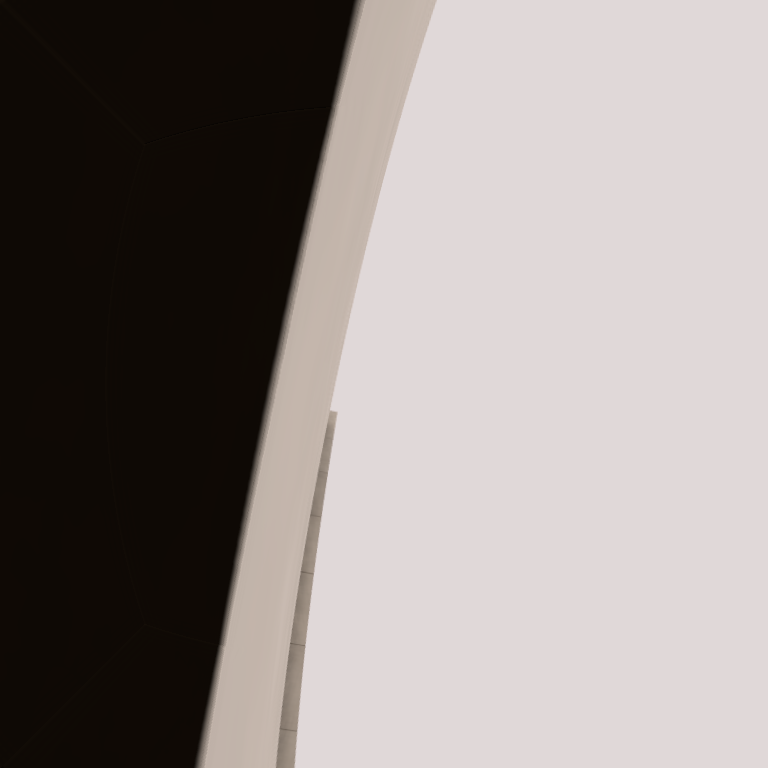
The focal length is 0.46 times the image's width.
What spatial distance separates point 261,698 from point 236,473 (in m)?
0.195

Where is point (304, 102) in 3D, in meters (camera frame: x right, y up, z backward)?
(-0.043, 0.152, -0.146)

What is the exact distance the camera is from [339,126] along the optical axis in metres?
0.017

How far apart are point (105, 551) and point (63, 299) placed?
0.065 metres

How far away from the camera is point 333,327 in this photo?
0.270ft

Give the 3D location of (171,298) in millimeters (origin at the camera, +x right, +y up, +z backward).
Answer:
(-62, 25, -89)

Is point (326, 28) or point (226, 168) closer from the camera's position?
point (226, 168)

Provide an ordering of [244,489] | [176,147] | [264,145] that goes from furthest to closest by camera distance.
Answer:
1. [244,489]
2. [264,145]
3. [176,147]

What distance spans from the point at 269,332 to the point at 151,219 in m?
0.173

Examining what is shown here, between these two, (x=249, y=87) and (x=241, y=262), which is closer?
(x=249, y=87)

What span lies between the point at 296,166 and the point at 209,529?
213 millimetres

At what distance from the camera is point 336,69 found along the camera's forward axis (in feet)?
0.580

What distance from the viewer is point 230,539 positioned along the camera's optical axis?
0.216 metres

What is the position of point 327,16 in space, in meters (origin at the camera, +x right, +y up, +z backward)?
(-0.030, 0.193, -0.113)

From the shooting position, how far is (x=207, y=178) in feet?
0.282

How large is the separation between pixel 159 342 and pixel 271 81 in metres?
0.108

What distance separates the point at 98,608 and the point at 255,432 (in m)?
0.200

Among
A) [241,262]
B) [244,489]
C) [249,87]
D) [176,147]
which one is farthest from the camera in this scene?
[244,489]

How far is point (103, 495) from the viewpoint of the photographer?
0.066 m

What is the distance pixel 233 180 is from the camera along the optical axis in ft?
0.344

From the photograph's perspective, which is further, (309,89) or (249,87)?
(309,89)

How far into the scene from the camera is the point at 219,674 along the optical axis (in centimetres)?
1.2

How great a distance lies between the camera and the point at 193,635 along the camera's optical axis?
13.7 centimetres
